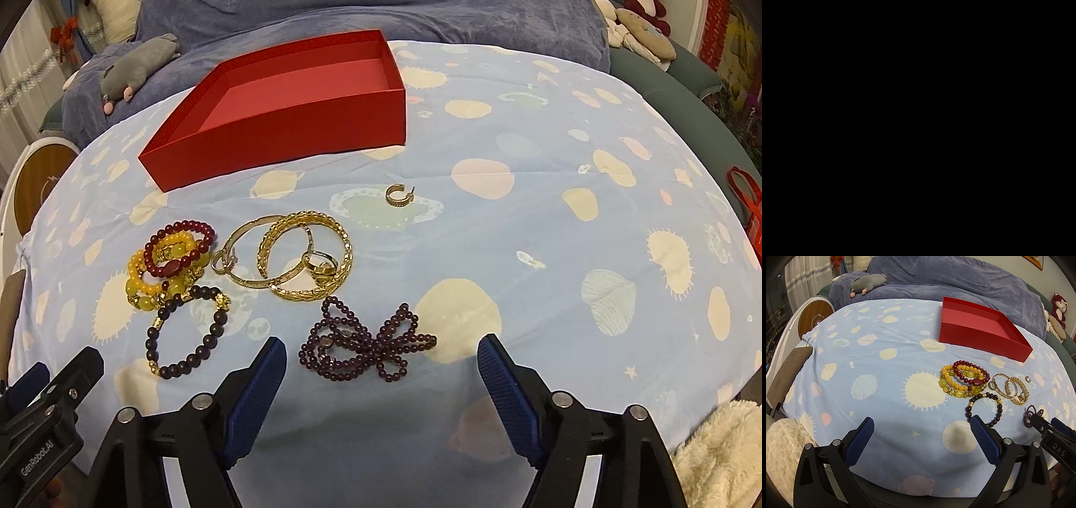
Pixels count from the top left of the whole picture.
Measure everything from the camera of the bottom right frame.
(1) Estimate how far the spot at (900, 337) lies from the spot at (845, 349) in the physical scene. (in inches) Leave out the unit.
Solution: 5
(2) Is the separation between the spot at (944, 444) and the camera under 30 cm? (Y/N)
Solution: Y.
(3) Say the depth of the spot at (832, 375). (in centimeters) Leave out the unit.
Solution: 18
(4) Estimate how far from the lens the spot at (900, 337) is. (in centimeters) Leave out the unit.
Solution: 25
